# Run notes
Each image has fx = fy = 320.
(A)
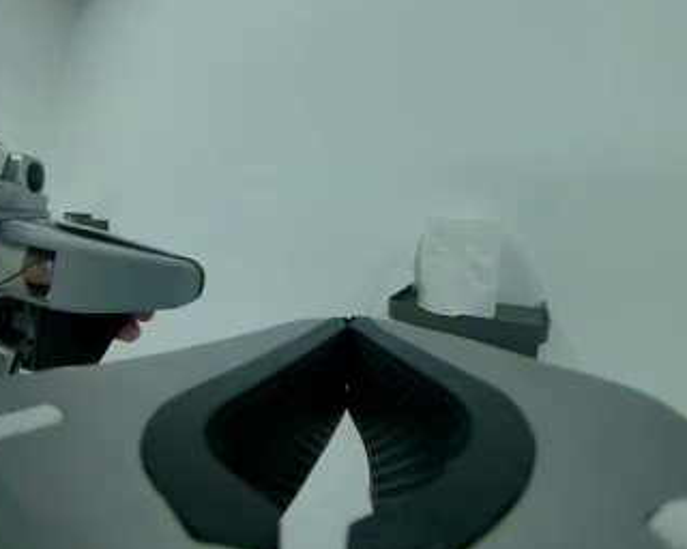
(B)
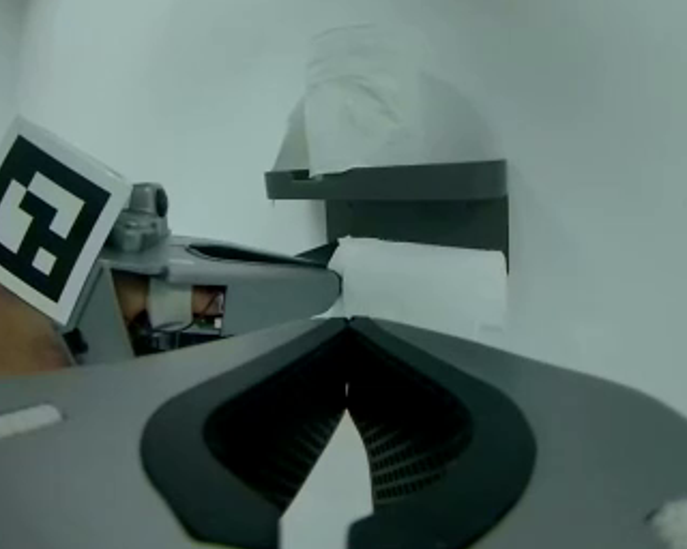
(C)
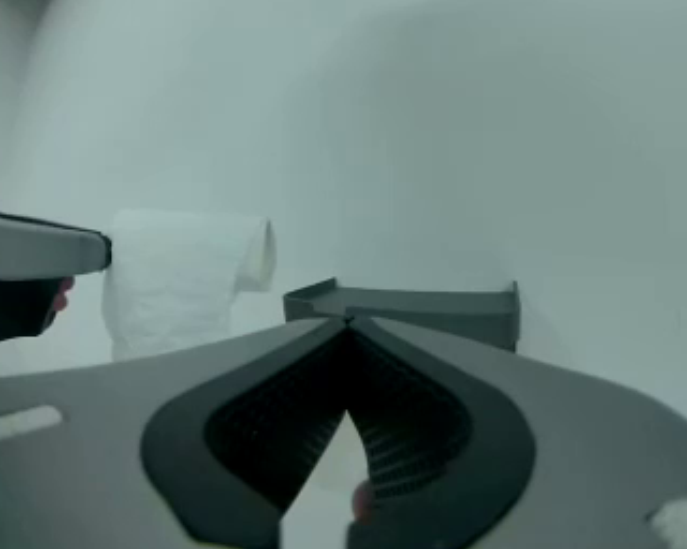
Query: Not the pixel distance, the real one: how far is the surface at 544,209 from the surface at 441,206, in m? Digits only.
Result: 0.09
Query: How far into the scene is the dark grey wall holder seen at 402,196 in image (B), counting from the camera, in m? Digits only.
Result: 0.18
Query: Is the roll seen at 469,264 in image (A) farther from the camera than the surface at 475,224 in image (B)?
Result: yes
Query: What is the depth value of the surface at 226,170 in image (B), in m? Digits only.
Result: 0.37
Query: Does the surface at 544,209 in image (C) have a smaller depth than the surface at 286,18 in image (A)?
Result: yes
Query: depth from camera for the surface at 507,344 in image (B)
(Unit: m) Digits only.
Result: 0.27
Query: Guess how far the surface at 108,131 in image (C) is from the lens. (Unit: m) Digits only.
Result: 0.55
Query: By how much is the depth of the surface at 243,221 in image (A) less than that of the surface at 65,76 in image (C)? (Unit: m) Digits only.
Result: 0.13
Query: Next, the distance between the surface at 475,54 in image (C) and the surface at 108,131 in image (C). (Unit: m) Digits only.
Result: 0.71
